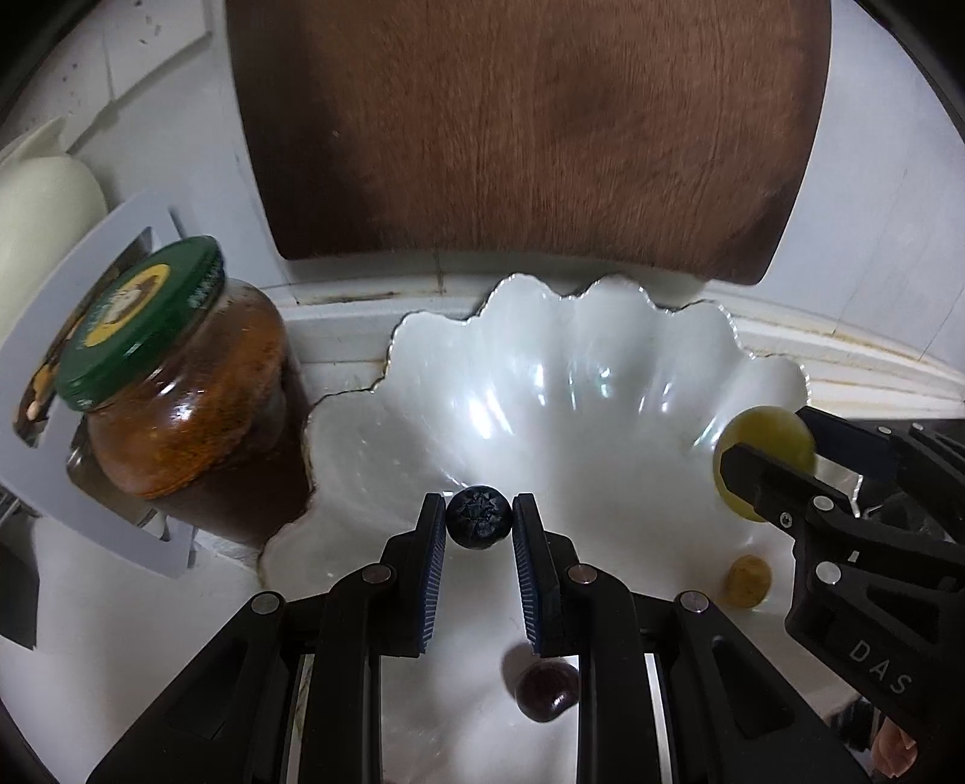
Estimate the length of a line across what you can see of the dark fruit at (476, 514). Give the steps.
Real size ≈ 2.0 cm
Endpoints: (462, 490), (493, 543)
Size in the image = √((493 − 462)² + (543 − 490)²) = 61 px
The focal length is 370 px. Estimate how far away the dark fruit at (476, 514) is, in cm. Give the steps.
Distance = focal length × real size / size in the image = 370 × 2.0 / 61 = 12.1 cm
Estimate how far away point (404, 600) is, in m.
0.070
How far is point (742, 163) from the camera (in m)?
0.107
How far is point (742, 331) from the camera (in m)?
0.215
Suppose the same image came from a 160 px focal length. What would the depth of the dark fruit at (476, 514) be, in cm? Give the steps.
Distance = focal length × real size / size in the image = 160 × 2.0 / 61 = 5.2 cm
